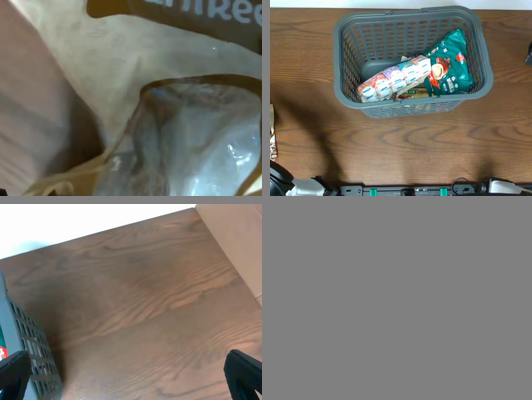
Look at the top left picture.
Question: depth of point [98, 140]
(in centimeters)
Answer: 13.9 centimeters

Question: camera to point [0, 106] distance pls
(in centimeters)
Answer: 14.5 centimeters

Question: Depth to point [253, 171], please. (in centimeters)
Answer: 11.0 centimeters

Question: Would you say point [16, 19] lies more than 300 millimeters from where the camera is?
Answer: nope

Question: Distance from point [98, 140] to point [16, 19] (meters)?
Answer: 0.078 meters

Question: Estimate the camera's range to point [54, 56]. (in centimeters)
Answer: 13.2 centimeters

